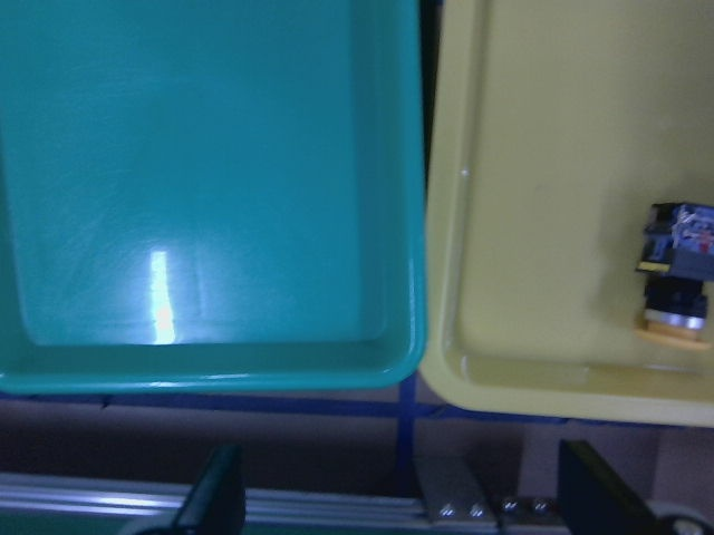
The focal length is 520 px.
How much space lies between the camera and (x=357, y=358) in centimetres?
28.1

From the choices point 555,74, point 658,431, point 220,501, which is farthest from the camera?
point 658,431

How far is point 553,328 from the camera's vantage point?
0.986ft

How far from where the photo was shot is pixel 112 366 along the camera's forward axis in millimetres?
285

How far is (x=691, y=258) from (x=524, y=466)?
6.00 inches

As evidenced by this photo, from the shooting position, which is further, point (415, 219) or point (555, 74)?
point (555, 74)

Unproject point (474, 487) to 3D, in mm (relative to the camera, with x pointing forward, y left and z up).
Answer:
(278, -62, -118)

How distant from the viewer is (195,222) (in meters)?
0.29

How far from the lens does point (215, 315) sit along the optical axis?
0.30m

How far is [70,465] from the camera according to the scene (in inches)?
12.37

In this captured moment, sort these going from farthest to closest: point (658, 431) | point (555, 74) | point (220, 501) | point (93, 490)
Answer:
1. point (658, 431)
2. point (555, 74)
3. point (93, 490)
4. point (220, 501)

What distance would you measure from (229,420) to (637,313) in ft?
0.81

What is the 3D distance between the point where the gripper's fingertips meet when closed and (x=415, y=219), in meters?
0.13

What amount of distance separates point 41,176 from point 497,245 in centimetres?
25.7

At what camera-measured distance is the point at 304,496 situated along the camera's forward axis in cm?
26.3

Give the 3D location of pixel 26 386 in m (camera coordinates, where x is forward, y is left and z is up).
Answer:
(0.279, 0.180, -0.064)

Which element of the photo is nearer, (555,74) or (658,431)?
(555,74)

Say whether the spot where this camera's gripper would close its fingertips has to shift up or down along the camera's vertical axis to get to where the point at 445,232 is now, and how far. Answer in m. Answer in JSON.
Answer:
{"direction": "up", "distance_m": 0.076}

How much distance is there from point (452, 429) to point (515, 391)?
53 mm

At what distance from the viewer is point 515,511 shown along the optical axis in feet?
0.84

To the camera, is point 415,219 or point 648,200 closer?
point 415,219

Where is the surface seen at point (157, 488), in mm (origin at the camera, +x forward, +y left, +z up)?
(265, 103, -113)

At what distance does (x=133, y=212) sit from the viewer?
0.949 feet

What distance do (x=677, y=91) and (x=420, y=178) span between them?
0.506 ft

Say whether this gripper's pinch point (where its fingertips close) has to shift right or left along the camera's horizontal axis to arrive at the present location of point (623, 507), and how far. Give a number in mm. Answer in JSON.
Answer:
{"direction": "right", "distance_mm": 44}

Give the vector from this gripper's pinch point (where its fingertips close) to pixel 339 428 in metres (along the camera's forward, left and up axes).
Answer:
(0.151, 0.024, -0.039)

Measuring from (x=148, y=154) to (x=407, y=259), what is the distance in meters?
0.15
